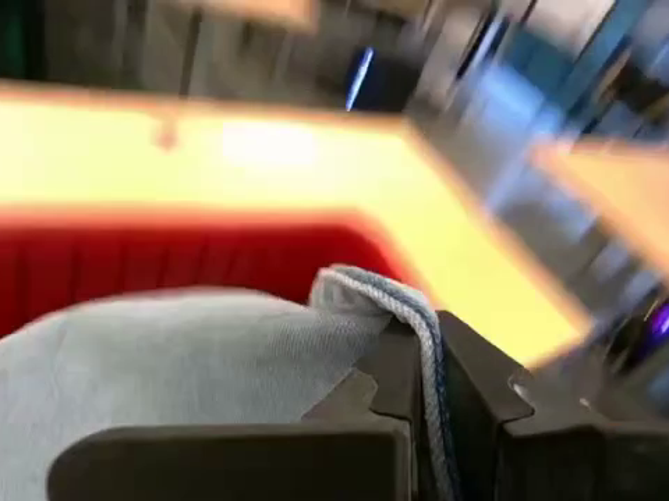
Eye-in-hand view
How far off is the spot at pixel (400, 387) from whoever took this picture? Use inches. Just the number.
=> 2.6
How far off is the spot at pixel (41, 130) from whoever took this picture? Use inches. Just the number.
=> 29.1
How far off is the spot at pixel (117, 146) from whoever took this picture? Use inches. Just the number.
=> 30.5
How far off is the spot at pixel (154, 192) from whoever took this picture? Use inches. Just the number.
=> 28.4
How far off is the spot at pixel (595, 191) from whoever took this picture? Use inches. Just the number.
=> 57.9
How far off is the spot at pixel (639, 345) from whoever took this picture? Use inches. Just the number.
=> 75.6
